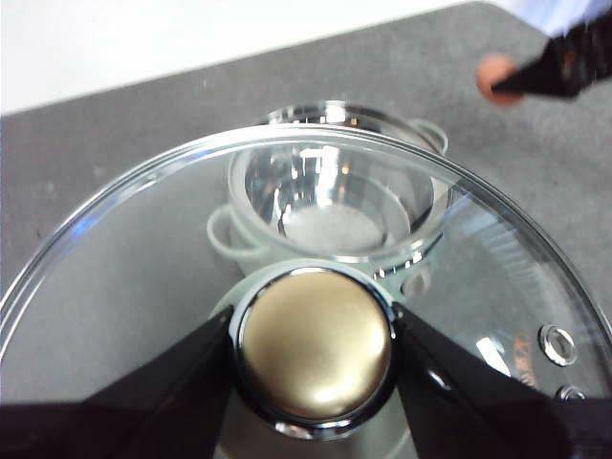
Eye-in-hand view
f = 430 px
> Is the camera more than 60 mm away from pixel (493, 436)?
yes
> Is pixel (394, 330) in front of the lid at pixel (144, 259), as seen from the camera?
yes
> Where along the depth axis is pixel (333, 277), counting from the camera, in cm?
11.5 cm
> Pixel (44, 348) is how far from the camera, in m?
0.448 m
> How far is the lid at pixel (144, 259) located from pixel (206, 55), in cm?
45.8 cm
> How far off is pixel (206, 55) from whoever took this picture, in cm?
80.1 cm
